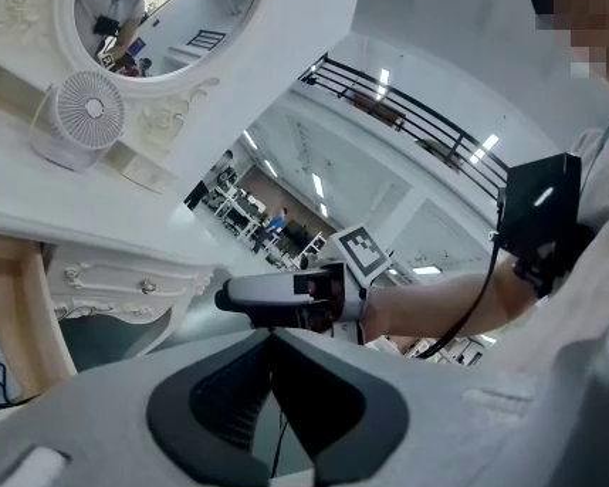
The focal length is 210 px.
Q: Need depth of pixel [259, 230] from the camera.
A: Close to 491.2 centimetres.
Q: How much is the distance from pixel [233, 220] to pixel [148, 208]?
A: Around 463.3 centimetres, point to point.
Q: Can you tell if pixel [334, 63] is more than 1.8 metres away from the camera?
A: yes
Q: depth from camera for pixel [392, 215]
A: Estimated at 252.8 centimetres.
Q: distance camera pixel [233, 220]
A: Around 488.0 centimetres.
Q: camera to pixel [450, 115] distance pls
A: The depth is 335.6 centimetres.
